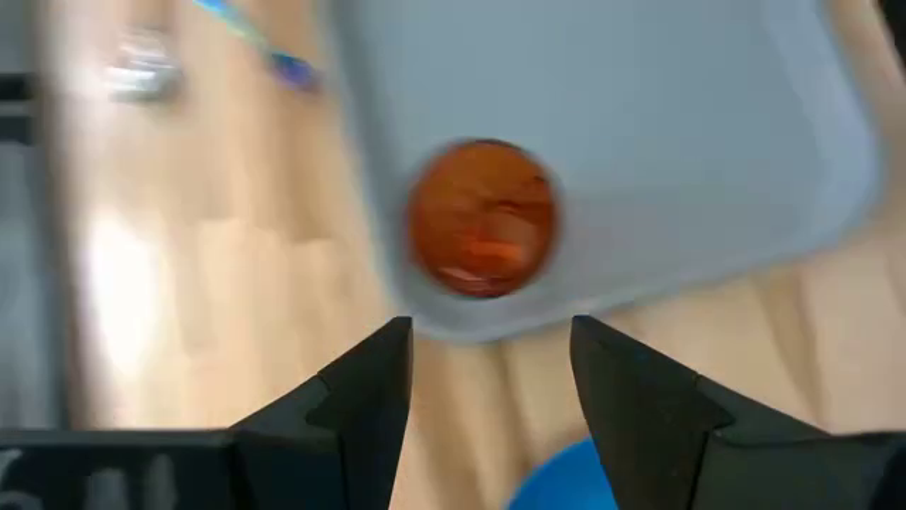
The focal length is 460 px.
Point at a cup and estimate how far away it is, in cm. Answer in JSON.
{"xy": [482, 214], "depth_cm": 26.7}
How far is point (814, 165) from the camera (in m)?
0.323
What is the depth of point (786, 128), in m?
0.331
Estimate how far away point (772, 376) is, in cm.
32.4
